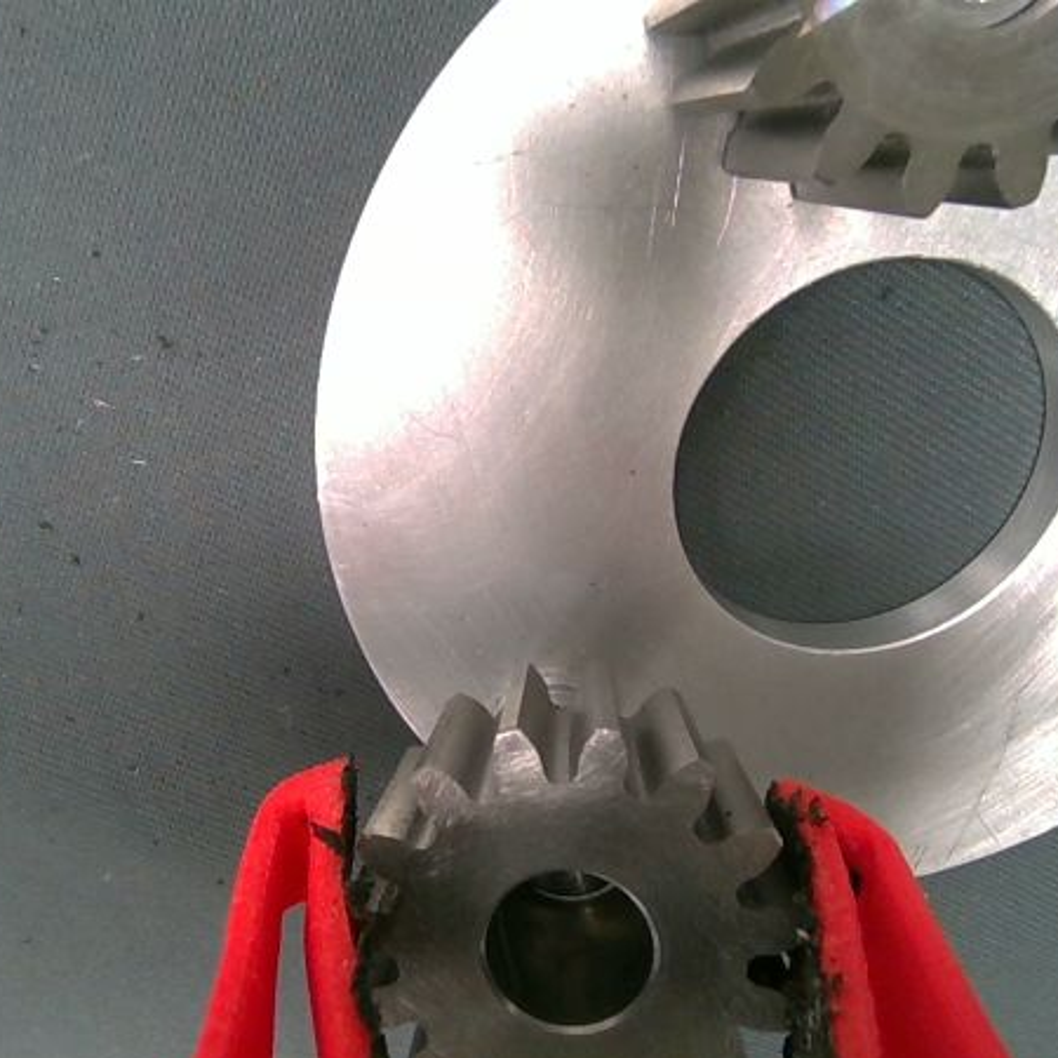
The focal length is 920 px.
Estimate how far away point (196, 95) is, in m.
0.101
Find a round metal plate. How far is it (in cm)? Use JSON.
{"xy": [560, 259], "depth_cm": 10.3}
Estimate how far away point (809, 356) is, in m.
0.114
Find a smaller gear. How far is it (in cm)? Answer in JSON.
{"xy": [577, 894], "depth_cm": 8.6}
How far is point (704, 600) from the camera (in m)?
0.122
